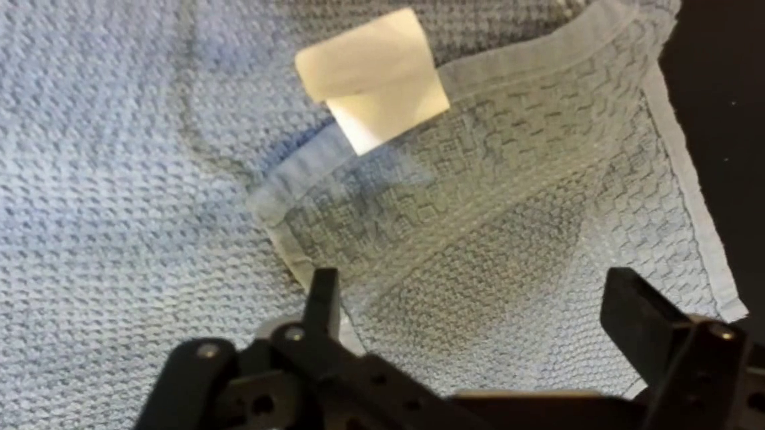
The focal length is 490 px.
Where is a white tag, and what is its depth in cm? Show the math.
Position in the image: (367, 72)
Edges: (327, 104), (432, 60)
Apparent size = sqrt((432 - 327)^2 + (104 - 60)^2) = 114 px
Actual size: about 3.5 cm
Distance from the camera = focal length * actual size / apparent size = 490 * 3.5 / 114 = 15.0 cm
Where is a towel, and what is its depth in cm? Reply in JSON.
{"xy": [139, 119], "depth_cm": 14.7}
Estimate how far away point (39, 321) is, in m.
0.163
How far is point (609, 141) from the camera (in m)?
0.201
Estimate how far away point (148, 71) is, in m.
0.146
